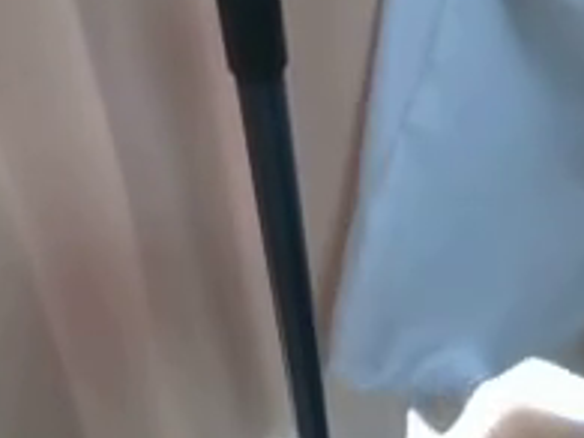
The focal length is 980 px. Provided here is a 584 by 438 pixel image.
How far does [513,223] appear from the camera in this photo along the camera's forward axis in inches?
28.29

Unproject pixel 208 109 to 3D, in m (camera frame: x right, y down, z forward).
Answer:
(-0.066, -0.082, 0.721)

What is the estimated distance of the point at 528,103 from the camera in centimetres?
64.5

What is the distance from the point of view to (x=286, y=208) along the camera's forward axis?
0.468m

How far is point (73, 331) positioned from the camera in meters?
0.835

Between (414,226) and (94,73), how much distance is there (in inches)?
10.65

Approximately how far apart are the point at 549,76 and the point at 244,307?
38.3 cm

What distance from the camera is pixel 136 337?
815mm

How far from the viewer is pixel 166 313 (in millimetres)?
799

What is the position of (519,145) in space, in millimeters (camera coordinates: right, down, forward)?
(147, -51, 671)

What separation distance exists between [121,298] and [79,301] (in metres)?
0.048

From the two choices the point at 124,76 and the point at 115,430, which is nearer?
the point at 124,76

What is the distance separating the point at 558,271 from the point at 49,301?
1.297 feet

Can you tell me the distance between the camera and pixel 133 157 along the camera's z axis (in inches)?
26.44

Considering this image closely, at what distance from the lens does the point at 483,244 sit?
2.428 ft

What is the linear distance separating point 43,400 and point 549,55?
51.8 centimetres

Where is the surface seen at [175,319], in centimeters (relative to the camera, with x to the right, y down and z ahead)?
(-10.1, 8.1, 81.6)

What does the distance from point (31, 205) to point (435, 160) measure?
295mm

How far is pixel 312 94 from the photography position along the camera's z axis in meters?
0.719
